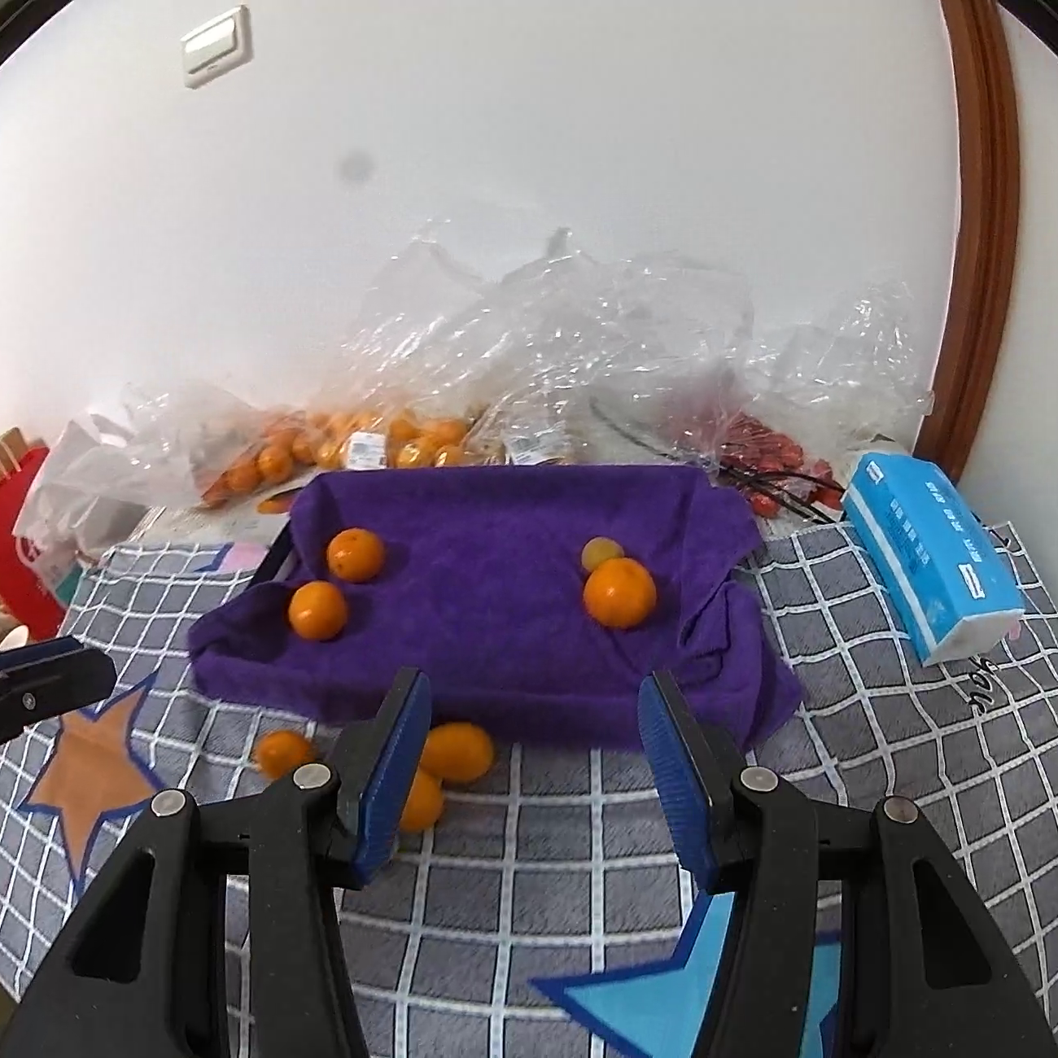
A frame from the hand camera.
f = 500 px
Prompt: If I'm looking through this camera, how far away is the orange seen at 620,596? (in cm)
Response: The camera is 28.7 cm from the orange seen at 620,596.

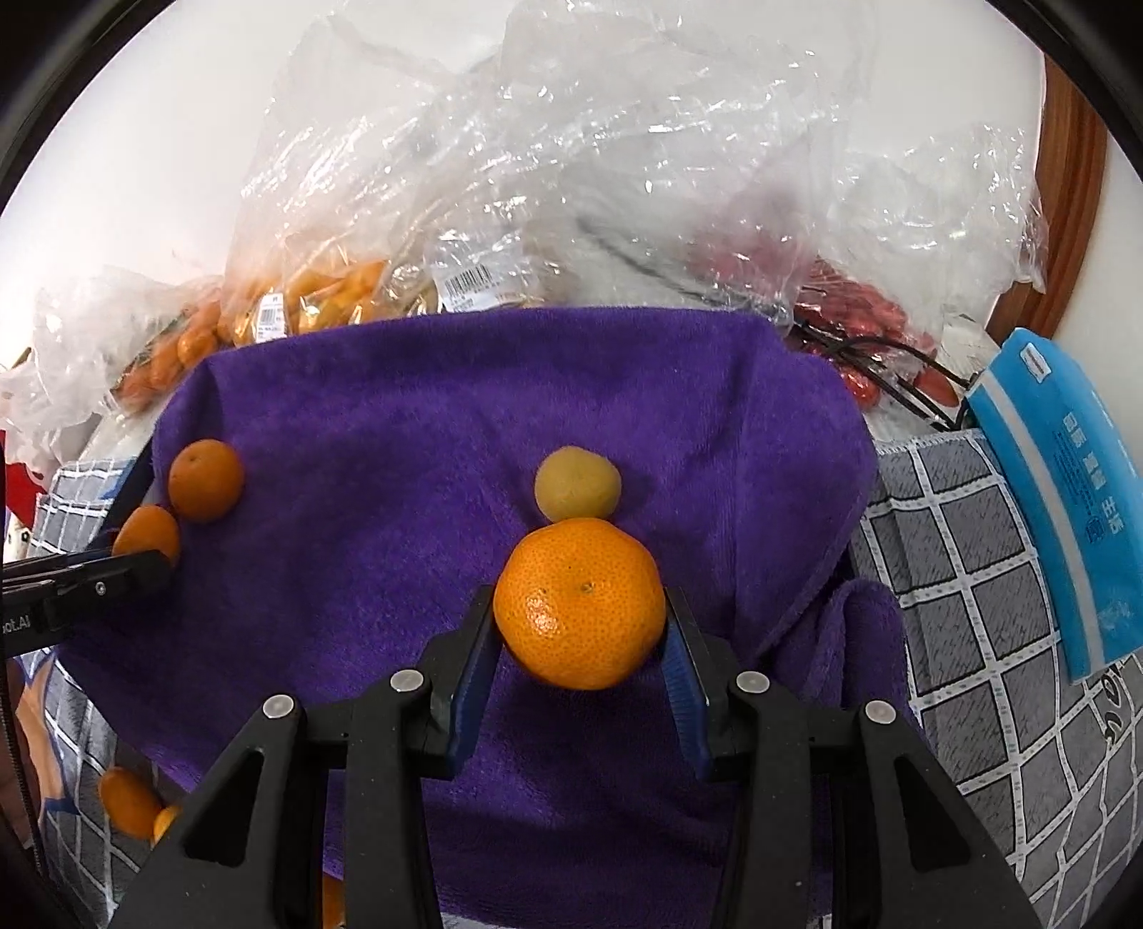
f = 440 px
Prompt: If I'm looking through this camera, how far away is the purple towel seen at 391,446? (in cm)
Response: The camera is 17.8 cm from the purple towel seen at 391,446.

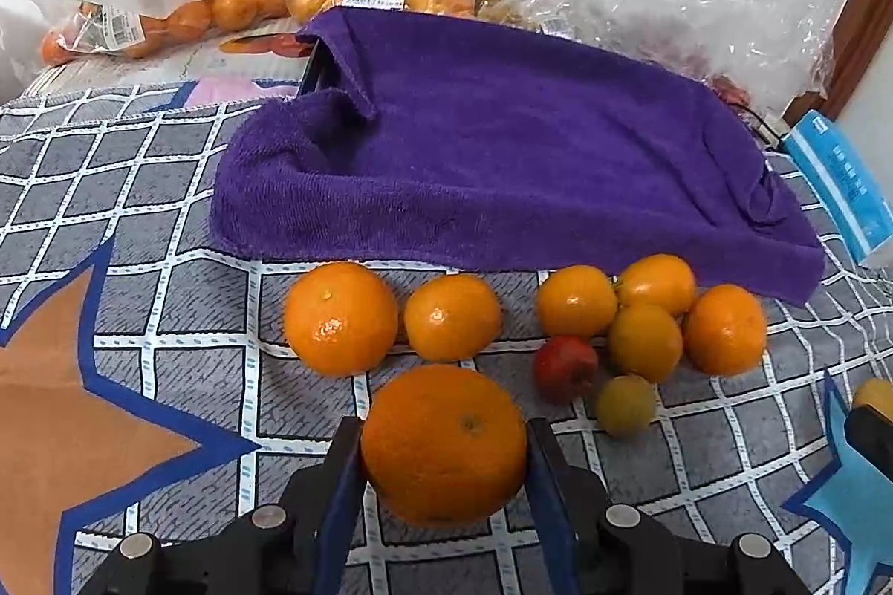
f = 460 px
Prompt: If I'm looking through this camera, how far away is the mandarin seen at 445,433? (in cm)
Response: The camera is 9.7 cm from the mandarin seen at 445,433.

